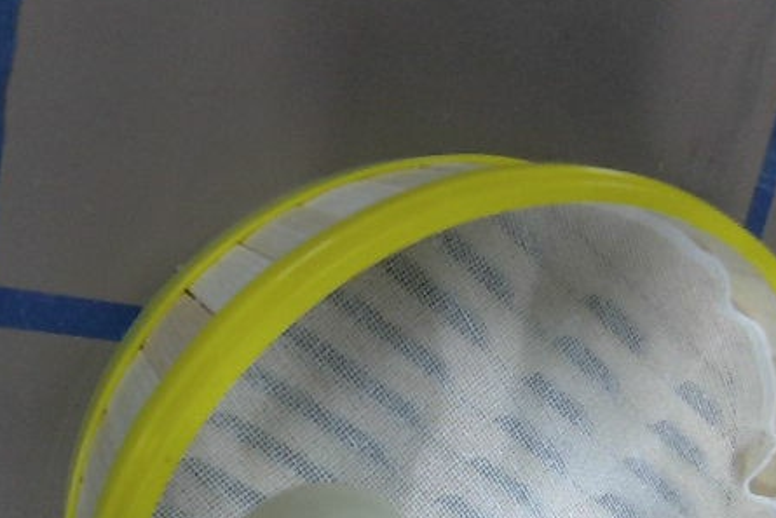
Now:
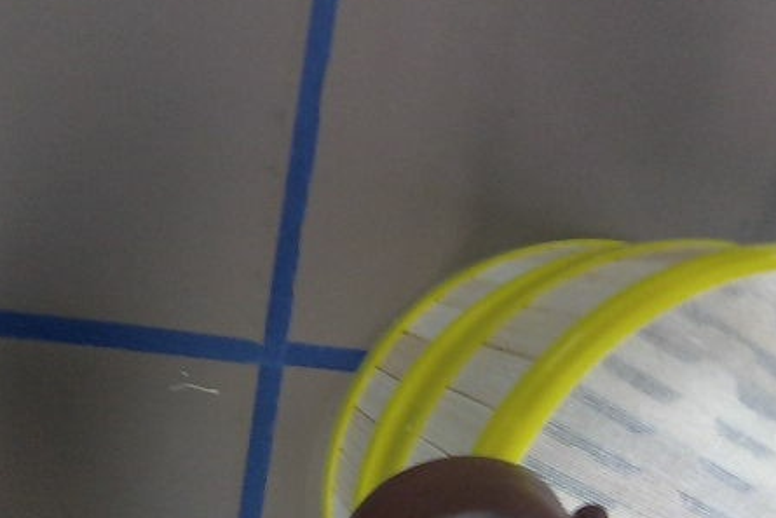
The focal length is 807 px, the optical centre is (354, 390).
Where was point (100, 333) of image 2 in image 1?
out of view
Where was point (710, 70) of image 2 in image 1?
out of view
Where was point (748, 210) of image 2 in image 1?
[705, 122]
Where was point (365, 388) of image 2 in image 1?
[119, 368]
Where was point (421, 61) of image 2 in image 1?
out of view
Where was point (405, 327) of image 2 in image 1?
[189, 269]
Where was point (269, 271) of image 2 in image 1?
out of view
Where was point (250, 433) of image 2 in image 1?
out of view
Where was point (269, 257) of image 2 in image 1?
out of view
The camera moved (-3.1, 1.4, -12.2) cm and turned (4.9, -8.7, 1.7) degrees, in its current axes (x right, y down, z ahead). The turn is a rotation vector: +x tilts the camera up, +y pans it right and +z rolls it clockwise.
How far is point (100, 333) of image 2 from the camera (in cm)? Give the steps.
Match in image 1: out of view, so can't triangulate
Estimated depth ~ 31.0 cm
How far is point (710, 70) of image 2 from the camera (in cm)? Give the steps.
Match in image 1: out of view, so can't triangulate
Estimated depth ~ 35.3 cm
